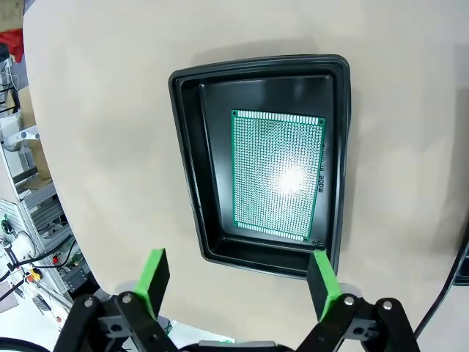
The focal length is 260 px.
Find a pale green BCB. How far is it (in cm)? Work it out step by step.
Pixel: (278, 174)
Opposite edges: (232, 172), (319, 179)
Size in the image = sqrt((319 - 232)**2 + (179 - 172)**2) = 87 px
Actual size ~ 8.0 cm
Distance = focal length * actual size / size in the image = 260 * 8.0 / 87 = 23.9 cm
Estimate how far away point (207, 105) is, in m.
0.228
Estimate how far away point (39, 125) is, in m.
0.358
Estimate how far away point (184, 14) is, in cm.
20.0
